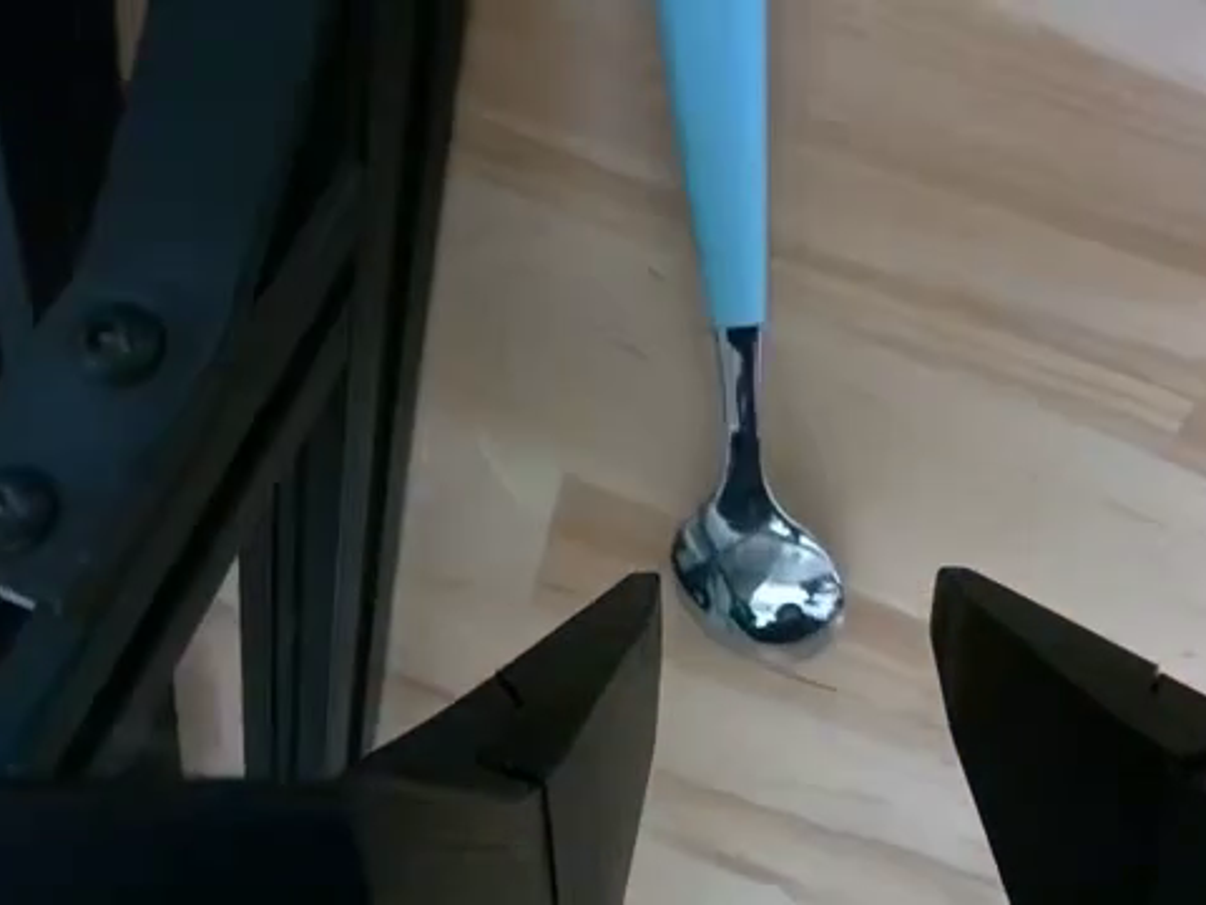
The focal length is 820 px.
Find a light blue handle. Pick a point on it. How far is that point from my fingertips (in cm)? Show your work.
Where the fingertips would meet: at (798, 602), depth ≈ 11.0 cm
Light blue handle: at (729, 242), depth ≈ 10.8 cm
Forward = object depth - fingertip depth = 10.8 - 11.0 = -0.2 cm
Right of the fingertips ≈ -0.9 cm
Down from the fingertips ≈ -4.8 cm
Distance = √(forward² + right² + down²) = √((-0.2)² + (-0.9)² + (-4.8)²) = 4.9 cm
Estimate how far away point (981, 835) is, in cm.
16.3
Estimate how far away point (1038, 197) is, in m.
0.102
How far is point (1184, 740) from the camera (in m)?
0.062
